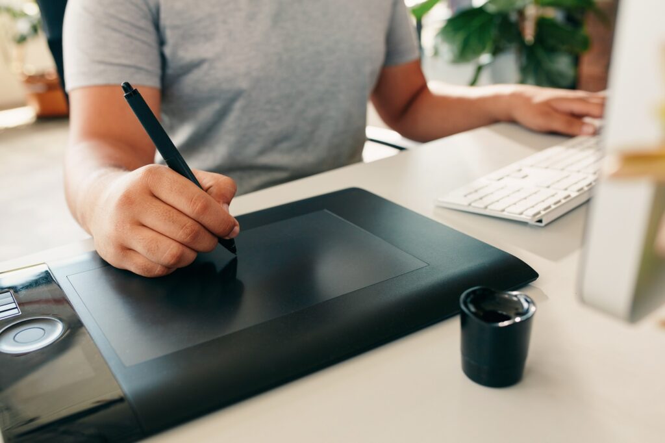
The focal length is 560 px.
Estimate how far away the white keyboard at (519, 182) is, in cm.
69.8
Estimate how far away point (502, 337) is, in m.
0.383
